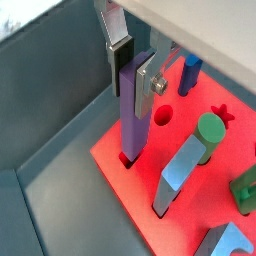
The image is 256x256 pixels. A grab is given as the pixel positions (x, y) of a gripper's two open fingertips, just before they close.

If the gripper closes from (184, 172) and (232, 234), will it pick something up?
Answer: No

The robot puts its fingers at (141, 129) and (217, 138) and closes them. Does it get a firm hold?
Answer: No

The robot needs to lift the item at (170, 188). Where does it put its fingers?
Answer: [[161, 158], [193, 197]]

